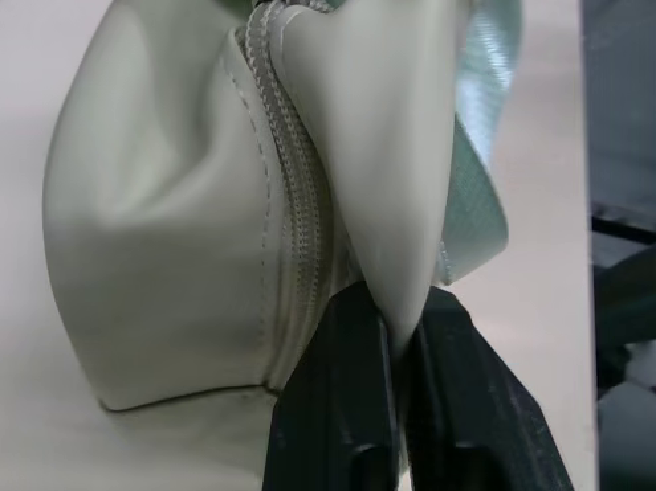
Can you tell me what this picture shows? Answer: Black gripper jaws are pinching the soft, pale grey-green material of a zippered pouch that has a shiny green strap.
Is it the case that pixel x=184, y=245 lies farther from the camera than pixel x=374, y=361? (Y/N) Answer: Y
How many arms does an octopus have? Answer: Eight
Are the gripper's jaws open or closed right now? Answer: Closed on some material
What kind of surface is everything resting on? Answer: It is a plain, pale surface, with a darker area beyond its edge on the right.
